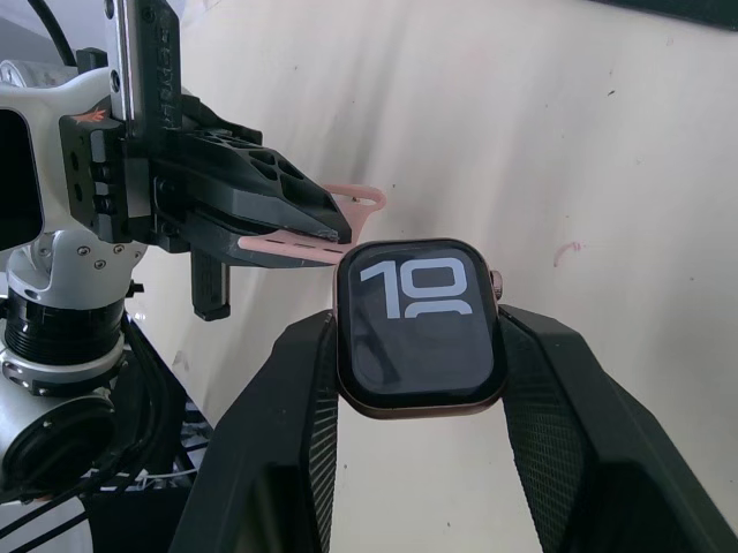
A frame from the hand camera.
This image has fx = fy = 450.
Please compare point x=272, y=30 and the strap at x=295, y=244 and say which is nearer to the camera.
strap at x=295, y=244
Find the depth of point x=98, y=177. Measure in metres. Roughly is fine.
0.14
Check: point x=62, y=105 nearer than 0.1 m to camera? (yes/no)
No
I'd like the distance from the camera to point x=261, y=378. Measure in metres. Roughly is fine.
0.07
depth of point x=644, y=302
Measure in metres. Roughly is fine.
0.13
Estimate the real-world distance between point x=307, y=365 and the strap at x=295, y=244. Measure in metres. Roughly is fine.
0.06
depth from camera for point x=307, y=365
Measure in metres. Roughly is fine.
0.08
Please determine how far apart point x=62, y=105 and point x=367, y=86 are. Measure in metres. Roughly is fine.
0.16
